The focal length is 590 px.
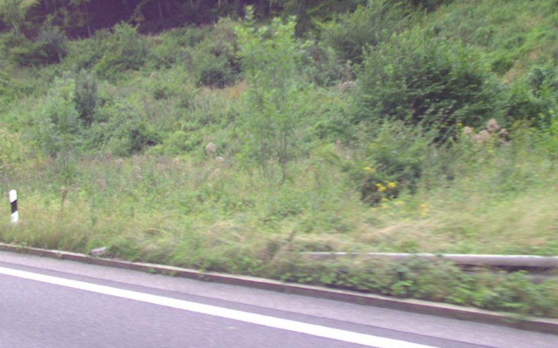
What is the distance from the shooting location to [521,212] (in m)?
8.57

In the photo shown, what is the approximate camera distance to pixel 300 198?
40.0 feet

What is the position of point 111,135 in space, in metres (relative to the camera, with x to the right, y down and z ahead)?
(-10.82, -2.40, 37.29)

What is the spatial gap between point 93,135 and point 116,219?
2871 cm

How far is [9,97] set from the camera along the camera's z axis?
179 feet

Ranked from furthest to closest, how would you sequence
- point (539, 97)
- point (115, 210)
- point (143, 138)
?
point (143, 138) > point (539, 97) > point (115, 210)

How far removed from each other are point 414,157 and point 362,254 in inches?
194

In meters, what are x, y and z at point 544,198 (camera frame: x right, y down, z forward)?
(4.01, 0.36, 9.62)

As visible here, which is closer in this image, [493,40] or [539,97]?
[539,97]

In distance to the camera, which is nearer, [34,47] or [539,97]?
[539,97]

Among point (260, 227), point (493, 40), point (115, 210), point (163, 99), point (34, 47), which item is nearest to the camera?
point (260, 227)

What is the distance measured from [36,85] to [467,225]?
196 feet

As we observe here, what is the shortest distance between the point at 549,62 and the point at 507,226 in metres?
23.5

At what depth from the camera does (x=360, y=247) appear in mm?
7395

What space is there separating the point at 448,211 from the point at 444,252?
2.47 m

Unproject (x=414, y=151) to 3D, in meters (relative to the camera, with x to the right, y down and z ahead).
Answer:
(2.67, -0.43, 12.34)

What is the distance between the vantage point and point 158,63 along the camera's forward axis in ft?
197

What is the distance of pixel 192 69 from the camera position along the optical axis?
53.8 m

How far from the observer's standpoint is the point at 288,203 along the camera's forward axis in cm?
1205

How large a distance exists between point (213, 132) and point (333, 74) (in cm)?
896

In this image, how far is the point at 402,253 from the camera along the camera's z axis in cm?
700

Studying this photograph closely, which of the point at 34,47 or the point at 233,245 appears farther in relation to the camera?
the point at 34,47

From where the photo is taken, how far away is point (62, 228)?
10592 millimetres
